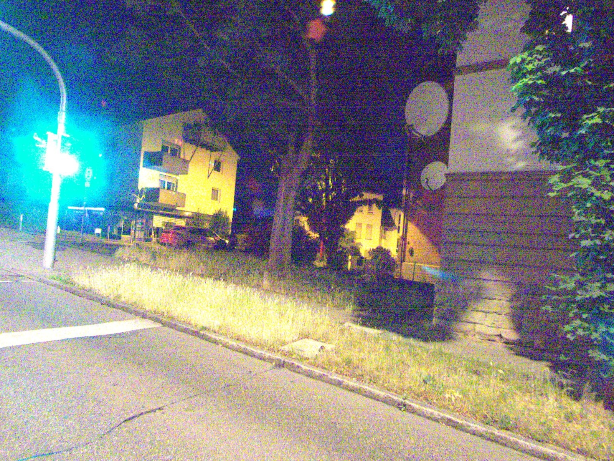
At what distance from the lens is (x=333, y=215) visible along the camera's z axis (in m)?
21.8

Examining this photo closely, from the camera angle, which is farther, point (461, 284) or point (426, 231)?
point (426, 231)

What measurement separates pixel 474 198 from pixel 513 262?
1305 mm

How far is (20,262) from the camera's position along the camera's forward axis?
32.0 ft

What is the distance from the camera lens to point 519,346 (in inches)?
258

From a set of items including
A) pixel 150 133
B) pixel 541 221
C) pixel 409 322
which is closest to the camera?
pixel 541 221

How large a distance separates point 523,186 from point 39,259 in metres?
12.3

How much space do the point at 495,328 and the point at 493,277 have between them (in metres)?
0.86

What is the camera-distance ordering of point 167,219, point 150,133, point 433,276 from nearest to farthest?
point 433,276, point 150,133, point 167,219

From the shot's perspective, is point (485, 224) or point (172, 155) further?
point (172, 155)

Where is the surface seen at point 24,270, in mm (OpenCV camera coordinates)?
(-6573, 899, 8802)

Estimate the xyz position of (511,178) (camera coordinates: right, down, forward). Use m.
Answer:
(3.67, -0.89, 6.82)

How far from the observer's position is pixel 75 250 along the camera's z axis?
44.2 feet

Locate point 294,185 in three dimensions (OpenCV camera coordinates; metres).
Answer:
(-0.40, -1.36, 12.02)

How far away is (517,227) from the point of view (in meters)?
6.68

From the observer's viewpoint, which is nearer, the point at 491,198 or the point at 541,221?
the point at 541,221

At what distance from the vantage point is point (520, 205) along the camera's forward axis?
6.69m

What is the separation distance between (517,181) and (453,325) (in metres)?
2.74

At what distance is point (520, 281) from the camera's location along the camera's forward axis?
6.59m

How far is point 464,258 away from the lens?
23.3 feet

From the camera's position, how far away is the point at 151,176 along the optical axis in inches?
1187

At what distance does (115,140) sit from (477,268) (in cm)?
3207

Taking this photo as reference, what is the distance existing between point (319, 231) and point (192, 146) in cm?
1721
